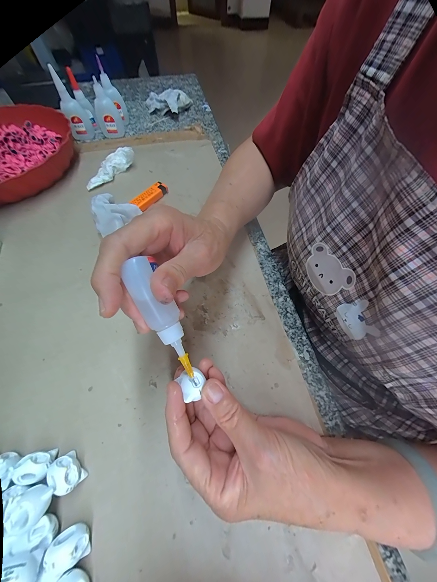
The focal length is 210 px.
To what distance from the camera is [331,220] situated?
18.6 centimetres

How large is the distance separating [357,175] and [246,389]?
208 millimetres

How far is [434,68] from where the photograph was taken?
0.401ft

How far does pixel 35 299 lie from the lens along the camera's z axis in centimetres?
25.8

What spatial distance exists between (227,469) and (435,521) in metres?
0.133

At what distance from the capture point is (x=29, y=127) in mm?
415

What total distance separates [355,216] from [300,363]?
0.149 m

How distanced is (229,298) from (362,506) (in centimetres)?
19.2

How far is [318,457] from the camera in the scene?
0.454ft

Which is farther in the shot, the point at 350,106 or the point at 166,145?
the point at 166,145

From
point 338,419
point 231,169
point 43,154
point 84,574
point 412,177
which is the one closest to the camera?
point 412,177

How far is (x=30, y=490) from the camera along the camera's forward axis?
15.7 cm

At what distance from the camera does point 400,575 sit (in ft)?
0.517

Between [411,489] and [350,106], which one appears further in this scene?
[350,106]

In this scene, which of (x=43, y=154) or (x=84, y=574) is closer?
(x=84, y=574)

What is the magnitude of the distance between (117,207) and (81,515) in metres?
0.315

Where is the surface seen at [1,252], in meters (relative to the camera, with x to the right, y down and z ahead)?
(-0.299, -0.053, 0.292)

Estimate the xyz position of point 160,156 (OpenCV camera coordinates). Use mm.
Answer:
(-109, -253, 399)

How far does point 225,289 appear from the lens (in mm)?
260

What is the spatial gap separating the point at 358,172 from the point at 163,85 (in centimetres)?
69.6

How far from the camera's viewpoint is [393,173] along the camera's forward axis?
13.8 centimetres

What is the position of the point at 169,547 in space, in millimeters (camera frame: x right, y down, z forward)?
(-36, 190, 157)

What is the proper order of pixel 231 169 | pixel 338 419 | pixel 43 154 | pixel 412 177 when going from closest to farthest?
pixel 412 177, pixel 338 419, pixel 231 169, pixel 43 154
